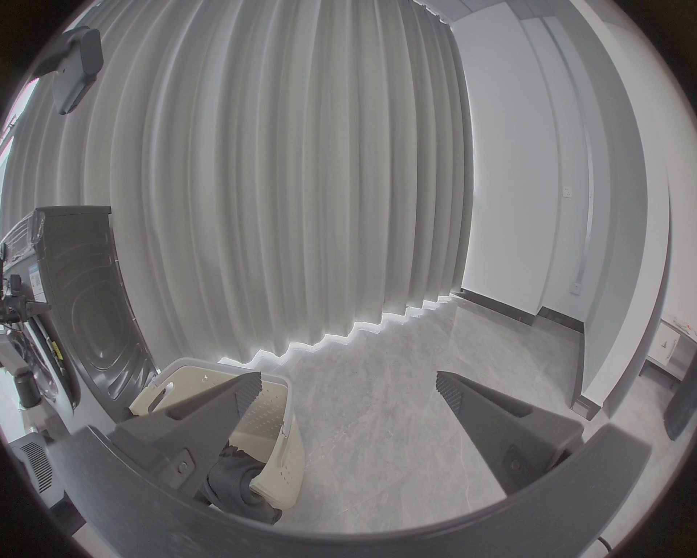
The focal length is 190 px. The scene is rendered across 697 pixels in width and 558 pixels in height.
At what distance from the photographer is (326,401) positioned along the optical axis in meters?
0.682

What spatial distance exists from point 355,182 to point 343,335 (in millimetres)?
826

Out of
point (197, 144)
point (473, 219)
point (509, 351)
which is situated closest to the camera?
point (197, 144)

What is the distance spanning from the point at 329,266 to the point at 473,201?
140.4 centimetres

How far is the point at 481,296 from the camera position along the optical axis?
1473 mm

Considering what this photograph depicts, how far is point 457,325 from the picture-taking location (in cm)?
120.1

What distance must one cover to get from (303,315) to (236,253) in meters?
0.445

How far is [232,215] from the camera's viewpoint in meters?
0.680

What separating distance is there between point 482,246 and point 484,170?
646mm

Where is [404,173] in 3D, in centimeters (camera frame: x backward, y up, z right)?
(-99.6, 61.6, 32.5)

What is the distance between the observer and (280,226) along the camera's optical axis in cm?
79.3

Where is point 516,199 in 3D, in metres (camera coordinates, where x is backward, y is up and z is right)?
(-1.066, 0.594, 1.255)

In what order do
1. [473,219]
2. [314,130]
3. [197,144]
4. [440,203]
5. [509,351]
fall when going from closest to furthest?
1. [197,144]
2. [314,130]
3. [509,351]
4. [440,203]
5. [473,219]

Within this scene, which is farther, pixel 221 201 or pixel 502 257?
pixel 502 257

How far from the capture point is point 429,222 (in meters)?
1.178

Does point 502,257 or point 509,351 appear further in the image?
point 502,257

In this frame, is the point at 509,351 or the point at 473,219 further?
the point at 473,219

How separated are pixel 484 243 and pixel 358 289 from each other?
3.874ft

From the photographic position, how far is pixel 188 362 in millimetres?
403

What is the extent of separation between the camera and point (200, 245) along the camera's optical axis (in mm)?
662

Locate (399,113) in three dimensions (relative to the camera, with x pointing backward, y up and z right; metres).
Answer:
(-0.866, 0.966, 0.293)

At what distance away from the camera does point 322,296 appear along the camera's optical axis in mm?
984

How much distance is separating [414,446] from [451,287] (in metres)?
1.395
